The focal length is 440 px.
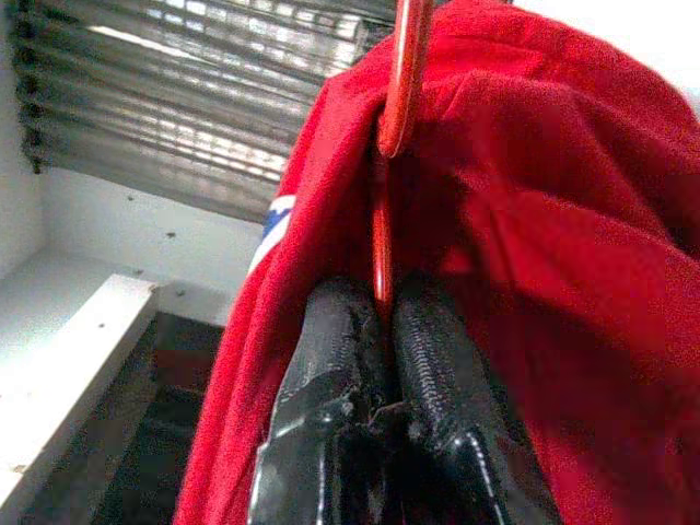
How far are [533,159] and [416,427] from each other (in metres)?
0.066

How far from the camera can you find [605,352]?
101 millimetres

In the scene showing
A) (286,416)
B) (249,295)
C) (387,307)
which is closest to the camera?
(286,416)

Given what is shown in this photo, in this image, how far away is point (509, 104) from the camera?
0.091 meters

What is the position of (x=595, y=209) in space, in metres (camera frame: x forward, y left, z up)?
(0.099, -0.055, 0.011)

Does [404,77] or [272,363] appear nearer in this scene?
[404,77]

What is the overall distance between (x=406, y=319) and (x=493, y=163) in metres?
0.044

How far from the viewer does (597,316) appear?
101mm

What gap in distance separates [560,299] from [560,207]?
0.89 inches

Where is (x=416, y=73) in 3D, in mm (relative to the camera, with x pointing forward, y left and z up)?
(69, -11, 29)

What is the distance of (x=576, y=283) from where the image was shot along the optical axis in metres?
0.102

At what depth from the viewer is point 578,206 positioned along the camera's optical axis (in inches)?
3.81

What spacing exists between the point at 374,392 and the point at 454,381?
0.037 feet

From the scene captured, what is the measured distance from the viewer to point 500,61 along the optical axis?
11.4 centimetres

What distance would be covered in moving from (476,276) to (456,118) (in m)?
0.040

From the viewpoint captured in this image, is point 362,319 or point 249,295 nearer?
point 362,319

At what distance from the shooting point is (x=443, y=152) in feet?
0.320

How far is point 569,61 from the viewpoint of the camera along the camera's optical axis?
0.369ft

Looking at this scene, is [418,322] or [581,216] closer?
[418,322]

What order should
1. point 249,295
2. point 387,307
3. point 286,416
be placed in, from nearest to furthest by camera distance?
point 286,416 < point 387,307 < point 249,295

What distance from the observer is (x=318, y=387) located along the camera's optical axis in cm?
6.0

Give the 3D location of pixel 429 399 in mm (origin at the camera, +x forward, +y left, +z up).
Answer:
(61, -11, -19)
